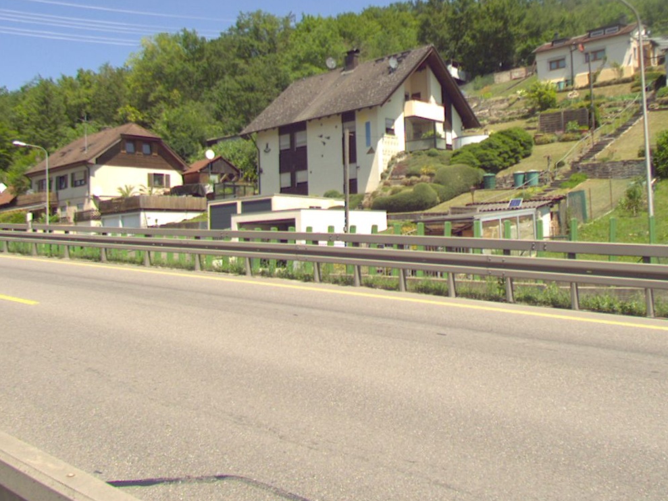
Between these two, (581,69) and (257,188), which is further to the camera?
(581,69)

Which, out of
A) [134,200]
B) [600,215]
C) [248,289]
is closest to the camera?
[248,289]

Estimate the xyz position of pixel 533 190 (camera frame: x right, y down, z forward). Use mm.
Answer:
(11536, -3398, 38656)

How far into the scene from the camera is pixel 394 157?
145ft

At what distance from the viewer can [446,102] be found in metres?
49.2

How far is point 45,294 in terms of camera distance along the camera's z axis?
11.8 meters

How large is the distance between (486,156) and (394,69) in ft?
29.0

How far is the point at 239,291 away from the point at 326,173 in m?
35.1

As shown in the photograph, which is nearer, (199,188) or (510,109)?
(199,188)

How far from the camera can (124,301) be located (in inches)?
420

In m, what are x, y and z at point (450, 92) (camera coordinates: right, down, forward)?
(8.53, -11.33, 48.71)

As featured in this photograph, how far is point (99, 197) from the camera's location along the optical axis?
56.8 meters

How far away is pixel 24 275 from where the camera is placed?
15058 millimetres

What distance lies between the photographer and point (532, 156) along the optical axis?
46.5m

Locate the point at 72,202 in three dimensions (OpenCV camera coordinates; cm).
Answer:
(-2269, -411, 5874)

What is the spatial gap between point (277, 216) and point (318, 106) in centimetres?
1909

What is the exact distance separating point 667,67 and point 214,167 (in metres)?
39.6

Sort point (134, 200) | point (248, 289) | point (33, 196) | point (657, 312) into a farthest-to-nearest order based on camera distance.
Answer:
point (33, 196), point (134, 200), point (248, 289), point (657, 312)

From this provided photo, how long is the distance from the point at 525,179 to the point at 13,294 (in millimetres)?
33733

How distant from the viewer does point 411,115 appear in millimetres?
44652

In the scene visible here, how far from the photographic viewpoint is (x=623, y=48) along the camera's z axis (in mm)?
59871

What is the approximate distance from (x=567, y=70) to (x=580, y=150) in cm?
2388
